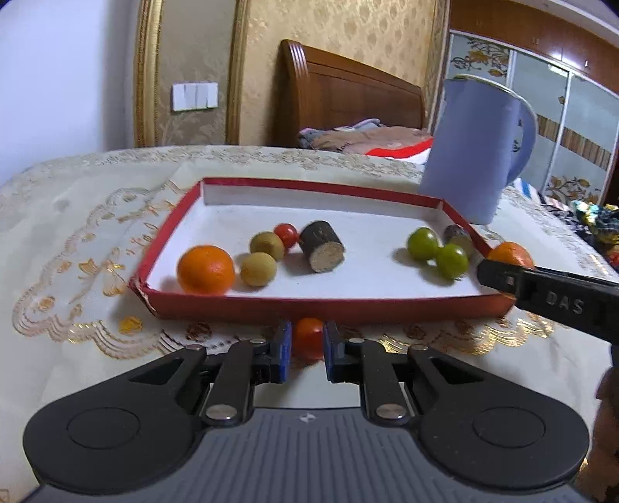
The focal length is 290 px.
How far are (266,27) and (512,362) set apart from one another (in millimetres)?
1292

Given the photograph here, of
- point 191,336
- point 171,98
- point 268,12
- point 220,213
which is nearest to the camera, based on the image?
point 191,336

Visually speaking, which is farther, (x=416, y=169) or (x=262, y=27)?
(x=262, y=27)

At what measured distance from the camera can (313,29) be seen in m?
1.077

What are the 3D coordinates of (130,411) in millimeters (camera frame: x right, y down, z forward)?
(-42, 37, 53)

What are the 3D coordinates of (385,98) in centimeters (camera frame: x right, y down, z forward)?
(53.5, -107.3, 169.9)

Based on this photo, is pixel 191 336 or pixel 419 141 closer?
pixel 191 336

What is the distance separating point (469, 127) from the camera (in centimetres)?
36.0

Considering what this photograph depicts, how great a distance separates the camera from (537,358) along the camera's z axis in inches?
7.41

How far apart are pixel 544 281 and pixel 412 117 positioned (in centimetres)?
245.3

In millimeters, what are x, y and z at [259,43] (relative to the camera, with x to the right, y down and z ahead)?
(-189, -857, 918)

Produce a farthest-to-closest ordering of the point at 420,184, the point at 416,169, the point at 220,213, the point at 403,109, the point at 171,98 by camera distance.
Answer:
the point at 403,109 > the point at 171,98 > the point at 416,169 > the point at 420,184 > the point at 220,213

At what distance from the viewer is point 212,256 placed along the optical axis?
0.199 m

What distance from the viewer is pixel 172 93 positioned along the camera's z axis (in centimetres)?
73.7

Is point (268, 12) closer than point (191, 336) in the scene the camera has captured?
No

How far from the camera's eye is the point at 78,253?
0.232 m

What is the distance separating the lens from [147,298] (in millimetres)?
168

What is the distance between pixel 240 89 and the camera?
36.64 inches

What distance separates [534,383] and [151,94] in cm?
101.6

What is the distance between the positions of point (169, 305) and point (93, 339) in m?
0.069

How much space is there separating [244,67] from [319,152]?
2.140ft

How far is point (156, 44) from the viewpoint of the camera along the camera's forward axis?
1.954ft

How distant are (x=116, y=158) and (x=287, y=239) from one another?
0.481 metres
